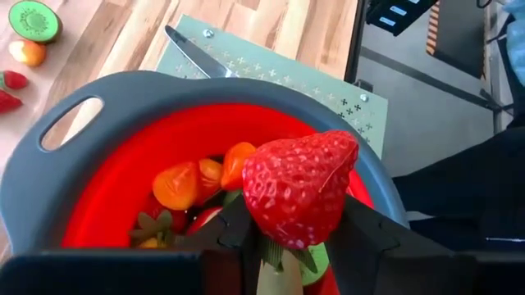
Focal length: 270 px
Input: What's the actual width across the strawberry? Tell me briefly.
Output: Just about 2.9 cm.
